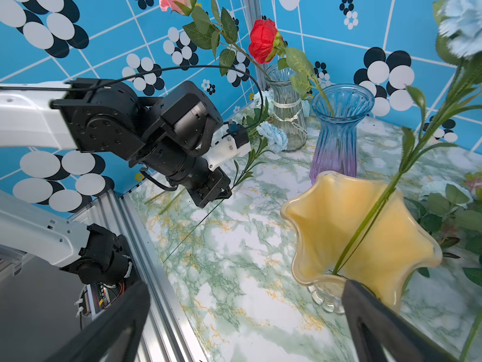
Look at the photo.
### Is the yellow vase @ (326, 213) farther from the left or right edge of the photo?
Left.

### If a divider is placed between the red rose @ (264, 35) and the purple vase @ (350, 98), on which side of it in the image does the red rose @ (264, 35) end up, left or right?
Left.

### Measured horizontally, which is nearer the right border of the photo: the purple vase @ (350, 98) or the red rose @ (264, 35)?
The purple vase.

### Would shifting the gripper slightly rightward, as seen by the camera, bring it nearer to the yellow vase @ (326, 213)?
Yes.

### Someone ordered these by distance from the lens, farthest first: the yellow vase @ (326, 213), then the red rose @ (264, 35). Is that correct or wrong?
Wrong.

